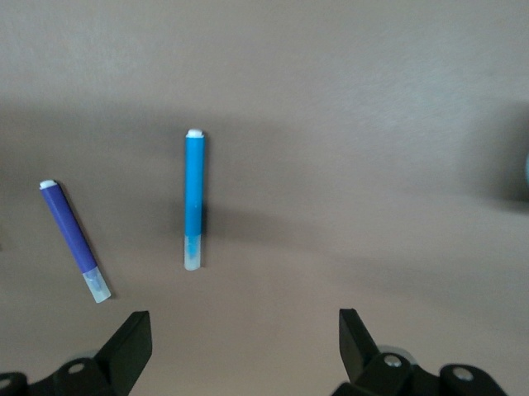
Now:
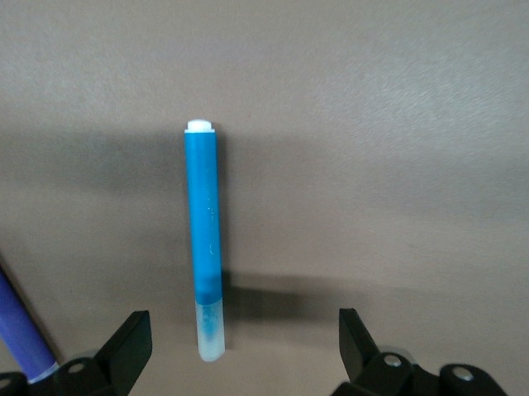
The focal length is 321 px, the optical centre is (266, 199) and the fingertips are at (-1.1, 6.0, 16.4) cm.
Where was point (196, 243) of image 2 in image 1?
[188, 199]
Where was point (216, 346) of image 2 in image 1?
[194, 262]
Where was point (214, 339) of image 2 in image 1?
[194, 257]
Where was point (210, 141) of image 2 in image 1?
[201, 143]
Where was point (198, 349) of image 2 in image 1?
[184, 263]
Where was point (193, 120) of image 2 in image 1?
[191, 129]
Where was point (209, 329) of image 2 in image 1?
[191, 251]
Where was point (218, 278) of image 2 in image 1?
[200, 217]
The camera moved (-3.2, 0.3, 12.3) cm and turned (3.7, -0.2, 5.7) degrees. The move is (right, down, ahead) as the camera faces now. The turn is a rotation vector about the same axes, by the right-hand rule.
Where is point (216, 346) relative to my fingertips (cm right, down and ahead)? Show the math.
In image 1: (194, 262)
Lens distortion: small
Without the rotation = (194, 262) rotated by (-3.7, 0.2, -5.7) degrees = (202, 291)
Disparity in y = 291 - 346 = -55 px
Pixels from centre = 291 - 199 = 92 px
Depth = (focal length * move down - pixels from centre * move ahead) / disparity = (321 * 0.3 - 92 * 12.3) / (-55) = (96.3 - 1131.6) / (-55) = -1035.3 / (-55) = 18.8 cm
Right of the camera ~ -3.0 cm
Down from the camera ~ 8.7 cm
From the fingertips = (right, down, depth) - fingertips = (-3.0, 8.7, 18.8) - (-1.1, 6.0, 16.4) = (-1.9, 2.7, 2.4) cm
Would closing now pinch that exact spot? no
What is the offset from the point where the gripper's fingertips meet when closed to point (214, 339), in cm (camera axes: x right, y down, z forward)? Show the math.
In image 1: (194, 257)
Lens distortion: small
Without the rotation = (194, 257) rotated by (-3.7, 0.2, -5.7) degrees = (201, 286)
Disparity in y = 286 - 339 = -53 px
Pixels from centre = 286 - 199 = 87 px
Depth = (focal length * move down - pixels from centre * move ahead) / disparity = (321 * 0.3 - 87 * 12.3) / (-53) = (96.3 - 1070.1) / (-53) = -973.8 / (-53) = 18.4 cm
Right of the camera = (x - centre x) * depth / focal length = (214 - 266) * 18.4 / 321 = -3.0 cm
Down from the camera = (y - centre y) * depth / focal length = (339 - 199) * 18.4 / 321 = 8.0 cm
From the fingertips = (right, down, depth) - fingertips = (-3.0, 8.0, 18.4) - (-1.1, 6.0, 16.4) = (-1.9, 2.0, 2.0) cm
Would closing now pinch that exact spot? no
